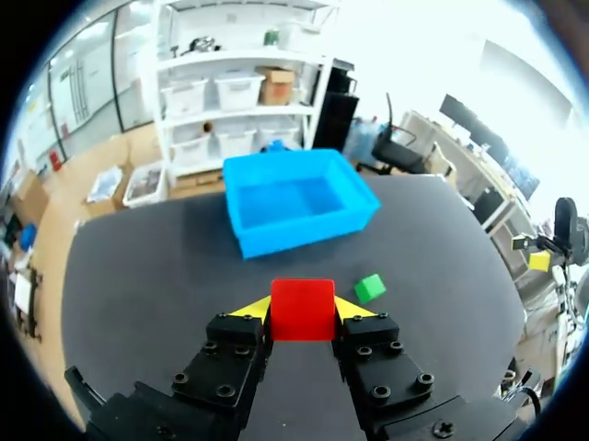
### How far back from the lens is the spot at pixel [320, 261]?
Roughly 299 millimetres.

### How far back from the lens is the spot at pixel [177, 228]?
Roughly 285 millimetres.

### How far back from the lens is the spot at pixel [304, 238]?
Roughly 294 millimetres.

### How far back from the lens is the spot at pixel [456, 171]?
Roughly 1053 millimetres.

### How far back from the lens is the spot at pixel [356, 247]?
Roughly 329 millimetres.

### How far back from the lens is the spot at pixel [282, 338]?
Roughly 89 millimetres.

